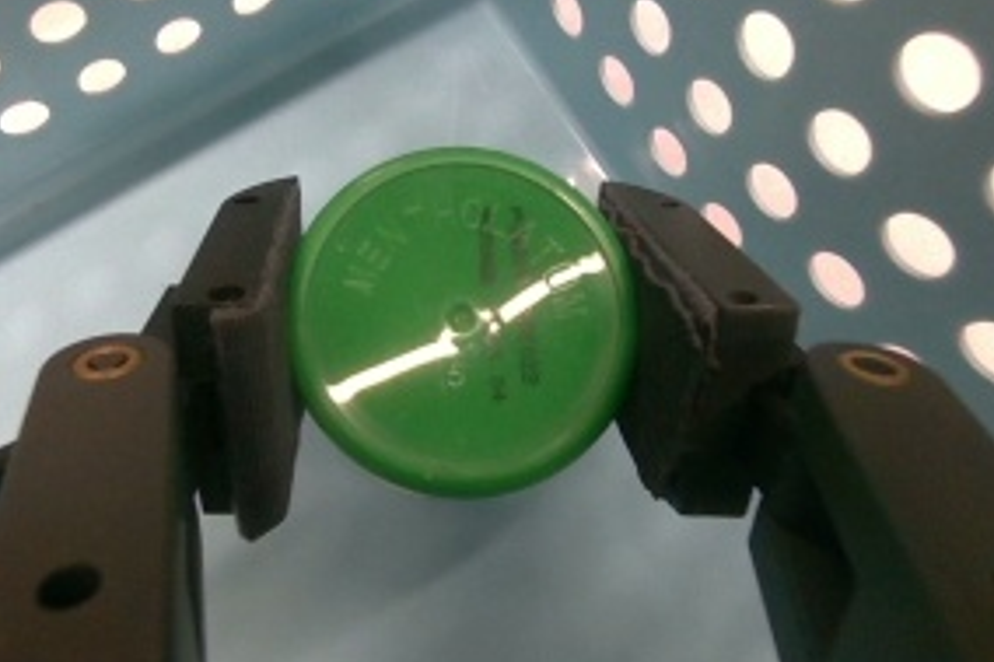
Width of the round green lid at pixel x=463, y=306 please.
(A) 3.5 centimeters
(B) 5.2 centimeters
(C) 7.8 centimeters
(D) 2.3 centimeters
A
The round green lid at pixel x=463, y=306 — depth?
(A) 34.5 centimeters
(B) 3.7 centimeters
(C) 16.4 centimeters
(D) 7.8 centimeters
D
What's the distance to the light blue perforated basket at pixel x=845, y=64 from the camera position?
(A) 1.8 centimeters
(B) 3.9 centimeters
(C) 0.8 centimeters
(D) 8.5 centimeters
D
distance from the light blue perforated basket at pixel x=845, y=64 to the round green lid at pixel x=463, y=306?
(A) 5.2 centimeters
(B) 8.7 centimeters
A
